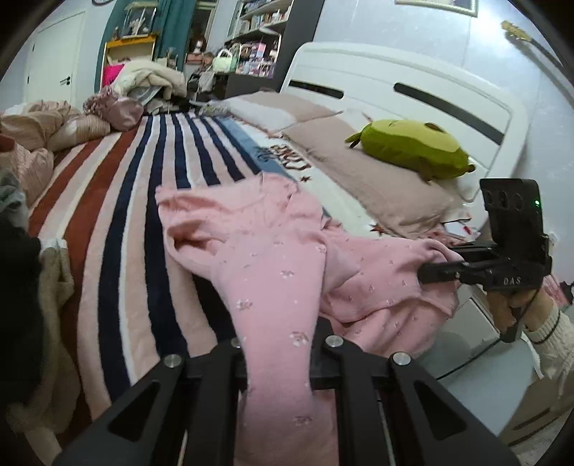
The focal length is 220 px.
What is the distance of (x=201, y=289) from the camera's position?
258mm

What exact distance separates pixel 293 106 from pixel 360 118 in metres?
0.349

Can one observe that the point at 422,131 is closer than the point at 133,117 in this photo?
Yes

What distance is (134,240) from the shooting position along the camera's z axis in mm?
286

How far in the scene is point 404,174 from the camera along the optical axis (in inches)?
21.16

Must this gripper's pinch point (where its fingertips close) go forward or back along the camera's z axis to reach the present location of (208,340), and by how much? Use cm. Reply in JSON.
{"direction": "forward", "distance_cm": 7.9}

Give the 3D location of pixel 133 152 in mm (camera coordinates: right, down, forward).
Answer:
(-484, -289, 535)

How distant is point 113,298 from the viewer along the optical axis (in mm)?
205

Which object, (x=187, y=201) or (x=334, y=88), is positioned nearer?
(x=187, y=201)

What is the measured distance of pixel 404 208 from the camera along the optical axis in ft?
1.494

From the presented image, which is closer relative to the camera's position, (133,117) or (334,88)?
(133,117)

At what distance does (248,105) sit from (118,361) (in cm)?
121.5

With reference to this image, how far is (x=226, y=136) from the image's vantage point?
2.508 feet

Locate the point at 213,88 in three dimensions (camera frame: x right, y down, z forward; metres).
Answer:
(-0.565, -1.215, 1.349)

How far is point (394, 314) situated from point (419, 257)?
2.37 inches

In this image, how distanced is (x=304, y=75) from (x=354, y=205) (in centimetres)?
116.2

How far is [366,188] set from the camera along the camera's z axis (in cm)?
52.2

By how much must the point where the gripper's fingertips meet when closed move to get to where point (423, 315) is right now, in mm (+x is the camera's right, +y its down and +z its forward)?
(124, 31, 33)

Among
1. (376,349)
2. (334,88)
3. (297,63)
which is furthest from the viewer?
(297,63)

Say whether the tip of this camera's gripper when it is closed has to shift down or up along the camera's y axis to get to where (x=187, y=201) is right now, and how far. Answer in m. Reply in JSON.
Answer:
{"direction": "up", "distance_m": 0.105}

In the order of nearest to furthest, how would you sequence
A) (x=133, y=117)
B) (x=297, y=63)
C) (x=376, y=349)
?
(x=376, y=349), (x=133, y=117), (x=297, y=63)

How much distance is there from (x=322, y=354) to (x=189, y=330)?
0.186m

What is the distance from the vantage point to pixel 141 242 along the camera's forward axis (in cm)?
28.7

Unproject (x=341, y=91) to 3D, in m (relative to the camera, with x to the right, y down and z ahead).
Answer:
(0.294, -0.804, 0.944)

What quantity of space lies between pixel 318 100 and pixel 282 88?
0.430m

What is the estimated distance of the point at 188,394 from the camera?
0.062 m

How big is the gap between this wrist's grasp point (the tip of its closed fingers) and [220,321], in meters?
0.136
